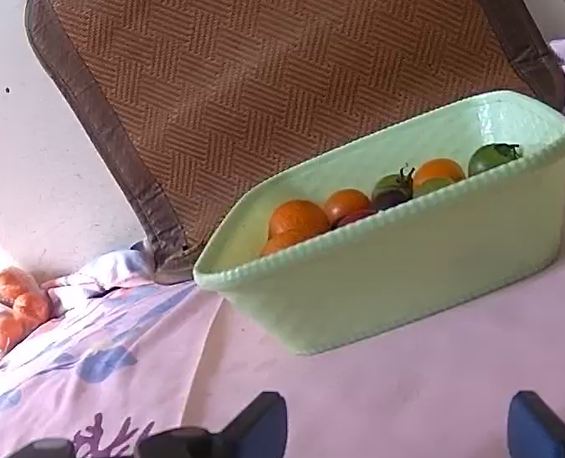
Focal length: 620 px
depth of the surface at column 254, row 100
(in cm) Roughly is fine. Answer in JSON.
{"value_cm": 52}

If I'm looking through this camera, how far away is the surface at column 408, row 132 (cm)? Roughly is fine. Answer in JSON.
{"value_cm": 38}

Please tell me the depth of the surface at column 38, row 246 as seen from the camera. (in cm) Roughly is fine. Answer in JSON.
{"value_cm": 61}

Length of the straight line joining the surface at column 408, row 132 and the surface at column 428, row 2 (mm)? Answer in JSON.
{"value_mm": 161}

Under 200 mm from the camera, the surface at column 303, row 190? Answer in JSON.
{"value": false}

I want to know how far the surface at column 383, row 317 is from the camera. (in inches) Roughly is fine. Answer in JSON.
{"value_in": 10}

